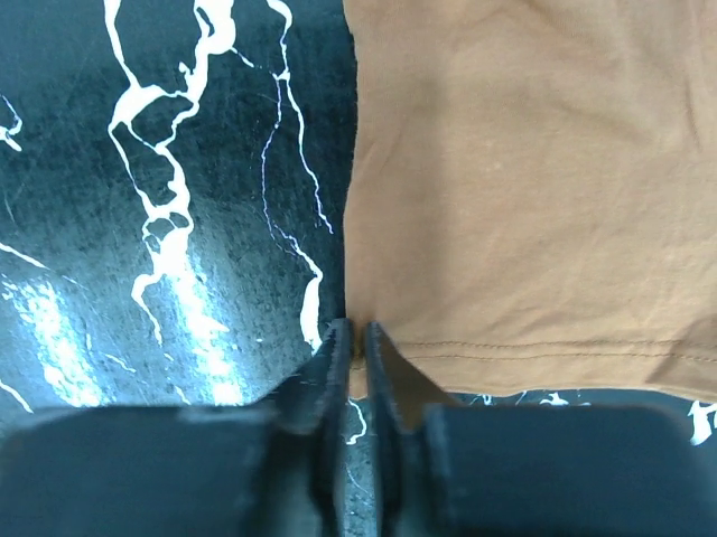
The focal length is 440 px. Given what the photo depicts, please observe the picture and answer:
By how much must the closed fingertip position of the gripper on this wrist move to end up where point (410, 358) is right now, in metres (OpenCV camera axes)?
(0.018, 0.010, 0.003)

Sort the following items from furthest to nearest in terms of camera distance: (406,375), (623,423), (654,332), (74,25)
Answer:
1. (654,332)
2. (74,25)
3. (406,375)
4. (623,423)

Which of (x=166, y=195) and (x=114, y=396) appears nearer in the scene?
(x=166, y=195)

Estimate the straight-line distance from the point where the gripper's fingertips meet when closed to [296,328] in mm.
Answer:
21

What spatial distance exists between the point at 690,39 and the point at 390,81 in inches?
3.37

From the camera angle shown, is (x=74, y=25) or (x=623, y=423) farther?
(x=74, y=25)

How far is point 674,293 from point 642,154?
0.167ft

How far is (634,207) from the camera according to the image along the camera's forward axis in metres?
0.139

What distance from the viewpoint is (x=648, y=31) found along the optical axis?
4.79 inches

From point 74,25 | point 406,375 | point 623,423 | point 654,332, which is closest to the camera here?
point 623,423

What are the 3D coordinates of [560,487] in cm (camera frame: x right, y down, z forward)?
(1.4, 1.5, 3.1)

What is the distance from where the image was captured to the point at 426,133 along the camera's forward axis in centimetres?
13.0

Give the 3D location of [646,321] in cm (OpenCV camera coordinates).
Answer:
(10.0, 1.7, 15.2)

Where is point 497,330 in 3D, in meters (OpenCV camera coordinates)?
(0.046, 0.020, 0.151)

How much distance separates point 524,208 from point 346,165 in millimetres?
58

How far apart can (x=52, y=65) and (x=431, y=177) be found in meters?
0.113

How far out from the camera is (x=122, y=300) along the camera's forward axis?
0.144 m

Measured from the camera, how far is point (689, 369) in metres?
0.158

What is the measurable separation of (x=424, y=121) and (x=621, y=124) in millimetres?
59

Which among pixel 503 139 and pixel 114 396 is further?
pixel 114 396

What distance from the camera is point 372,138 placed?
0.430 feet

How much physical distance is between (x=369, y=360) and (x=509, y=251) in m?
0.059

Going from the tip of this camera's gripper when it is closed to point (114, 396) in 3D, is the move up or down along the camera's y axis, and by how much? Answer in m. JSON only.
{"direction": "down", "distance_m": 0.025}

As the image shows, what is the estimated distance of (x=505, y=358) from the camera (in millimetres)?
154

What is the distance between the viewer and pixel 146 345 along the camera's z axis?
14.9 centimetres

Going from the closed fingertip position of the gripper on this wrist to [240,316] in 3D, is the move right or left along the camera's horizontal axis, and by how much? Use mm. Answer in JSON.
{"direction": "left", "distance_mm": 40}

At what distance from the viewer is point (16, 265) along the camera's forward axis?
138mm
